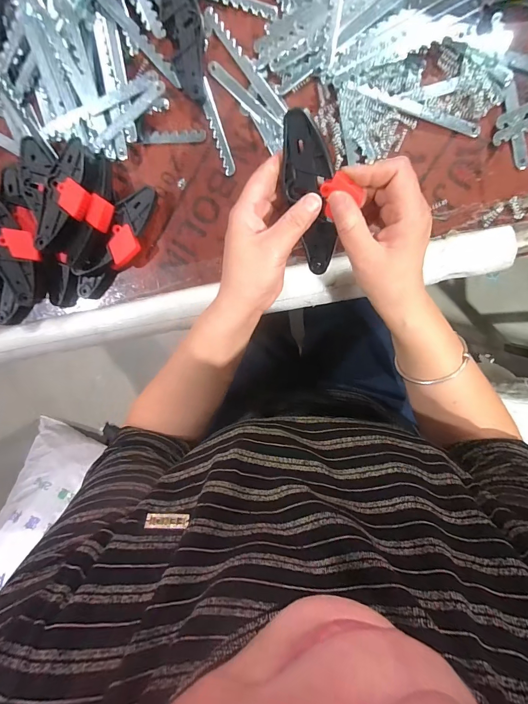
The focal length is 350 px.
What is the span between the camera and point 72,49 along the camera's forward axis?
14.58 inches

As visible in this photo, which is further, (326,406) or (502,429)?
(326,406)

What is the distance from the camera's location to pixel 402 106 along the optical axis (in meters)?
0.359

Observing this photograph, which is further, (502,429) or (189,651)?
(502,429)

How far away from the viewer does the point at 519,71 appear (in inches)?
13.64

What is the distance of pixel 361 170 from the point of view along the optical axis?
0.265m

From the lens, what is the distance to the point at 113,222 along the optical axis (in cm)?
38.1

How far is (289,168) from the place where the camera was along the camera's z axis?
27.6 cm

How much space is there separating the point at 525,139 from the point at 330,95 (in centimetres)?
20.3

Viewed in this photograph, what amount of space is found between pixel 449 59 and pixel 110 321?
1.499 ft

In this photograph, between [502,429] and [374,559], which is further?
[502,429]

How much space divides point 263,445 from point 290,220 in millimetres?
182

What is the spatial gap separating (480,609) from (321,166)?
0.981 feet

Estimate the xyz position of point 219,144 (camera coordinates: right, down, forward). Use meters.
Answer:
(-0.050, -0.232, 0.387)

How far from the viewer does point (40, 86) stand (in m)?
0.391

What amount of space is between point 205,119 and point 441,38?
24.8cm

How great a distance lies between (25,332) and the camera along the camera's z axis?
418 mm

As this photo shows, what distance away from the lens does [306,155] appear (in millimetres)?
268

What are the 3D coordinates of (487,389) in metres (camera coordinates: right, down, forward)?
(0.217, 0.036, 0.336)

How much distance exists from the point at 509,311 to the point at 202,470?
1027mm

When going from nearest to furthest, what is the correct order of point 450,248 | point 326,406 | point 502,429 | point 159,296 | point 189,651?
point 189,651
point 502,429
point 450,248
point 159,296
point 326,406

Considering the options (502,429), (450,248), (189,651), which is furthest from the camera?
(450,248)

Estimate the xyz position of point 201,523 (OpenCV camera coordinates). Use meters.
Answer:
(-0.040, 0.110, 0.222)
